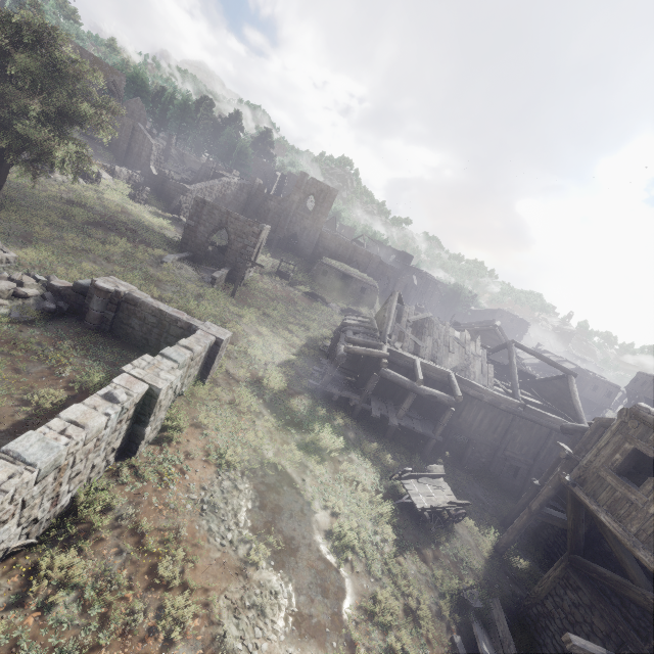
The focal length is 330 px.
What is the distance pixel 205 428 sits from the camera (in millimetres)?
12328

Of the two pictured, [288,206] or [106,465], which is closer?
[106,465]

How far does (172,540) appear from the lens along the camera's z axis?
27.1 ft

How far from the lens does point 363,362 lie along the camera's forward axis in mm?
22703

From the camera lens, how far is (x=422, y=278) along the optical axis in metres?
72.4

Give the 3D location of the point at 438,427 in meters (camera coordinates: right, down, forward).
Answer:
(6.28, 5.65, 18.36)

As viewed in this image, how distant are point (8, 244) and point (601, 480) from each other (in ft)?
84.7

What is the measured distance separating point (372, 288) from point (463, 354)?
21858 millimetres

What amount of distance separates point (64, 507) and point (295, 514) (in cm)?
645

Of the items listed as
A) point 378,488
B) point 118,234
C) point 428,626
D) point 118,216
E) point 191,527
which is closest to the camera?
point 191,527

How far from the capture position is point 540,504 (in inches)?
518

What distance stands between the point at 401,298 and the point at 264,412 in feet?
45.8

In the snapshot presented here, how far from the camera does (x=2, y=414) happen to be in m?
8.88

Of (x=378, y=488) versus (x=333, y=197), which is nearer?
(x=378, y=488)

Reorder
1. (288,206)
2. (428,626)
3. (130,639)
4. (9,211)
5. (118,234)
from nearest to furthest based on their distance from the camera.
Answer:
(130,639) → (428,626) → (9,211) → (118,234) → (288,206)

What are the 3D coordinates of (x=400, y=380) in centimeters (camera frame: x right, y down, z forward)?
(404, 297, 1809)

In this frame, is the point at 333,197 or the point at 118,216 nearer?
the point at 118,216

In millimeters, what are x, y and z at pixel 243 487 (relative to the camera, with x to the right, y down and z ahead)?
(-2772, 5356, 10883)

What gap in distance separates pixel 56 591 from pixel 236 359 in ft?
37.2

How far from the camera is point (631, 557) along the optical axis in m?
8.81

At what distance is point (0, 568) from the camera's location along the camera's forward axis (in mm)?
6336

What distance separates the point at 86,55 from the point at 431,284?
2828 inches

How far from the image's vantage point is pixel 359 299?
4262 cm
